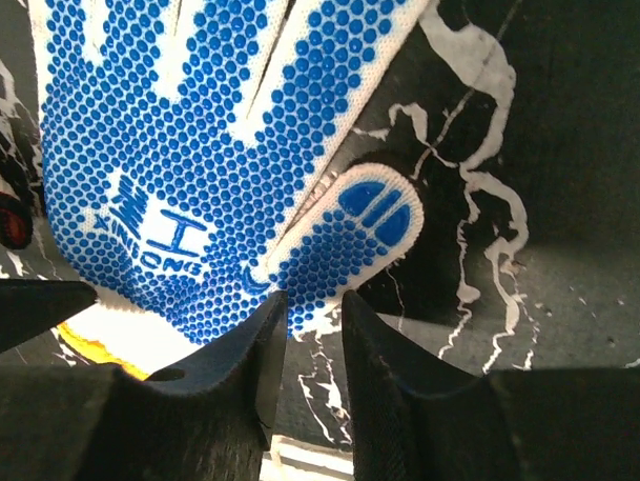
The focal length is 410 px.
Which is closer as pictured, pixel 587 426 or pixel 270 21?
pixel 587 426

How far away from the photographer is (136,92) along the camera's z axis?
0.13 m

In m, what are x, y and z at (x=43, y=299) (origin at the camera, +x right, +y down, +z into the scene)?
(-0.109, 0.023, 0.161)

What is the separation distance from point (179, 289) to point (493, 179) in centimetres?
12.0

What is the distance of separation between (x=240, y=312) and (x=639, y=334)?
0.13 metres

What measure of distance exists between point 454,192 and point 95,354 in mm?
179

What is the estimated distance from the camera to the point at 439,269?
0.439 ft

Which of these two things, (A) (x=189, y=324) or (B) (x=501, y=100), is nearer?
(B) (x=501, y=100)

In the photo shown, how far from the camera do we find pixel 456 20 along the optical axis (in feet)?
0.33

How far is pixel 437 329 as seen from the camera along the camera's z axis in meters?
0.14

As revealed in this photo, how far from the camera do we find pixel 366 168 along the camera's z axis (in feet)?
0.39

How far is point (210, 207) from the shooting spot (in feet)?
0.46

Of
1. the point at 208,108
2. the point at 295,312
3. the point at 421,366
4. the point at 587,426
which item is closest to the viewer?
the point at 587,426

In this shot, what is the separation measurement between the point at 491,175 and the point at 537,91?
24mm

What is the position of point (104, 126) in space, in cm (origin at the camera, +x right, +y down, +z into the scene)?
(-7.2, -3.8, 13.8)

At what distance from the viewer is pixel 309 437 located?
7.91 inches

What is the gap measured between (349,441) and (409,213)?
4.96 inches

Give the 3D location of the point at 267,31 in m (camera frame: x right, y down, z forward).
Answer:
(-0.014, -0.056, 0.110)

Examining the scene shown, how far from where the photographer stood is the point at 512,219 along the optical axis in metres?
0.12

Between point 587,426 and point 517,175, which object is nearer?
point 587,426

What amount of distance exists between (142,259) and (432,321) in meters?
0.11

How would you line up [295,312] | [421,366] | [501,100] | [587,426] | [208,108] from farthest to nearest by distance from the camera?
[295,312] > [208,108] > [501,100] > [421,366] > [587,426]

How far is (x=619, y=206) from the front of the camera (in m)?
0.11
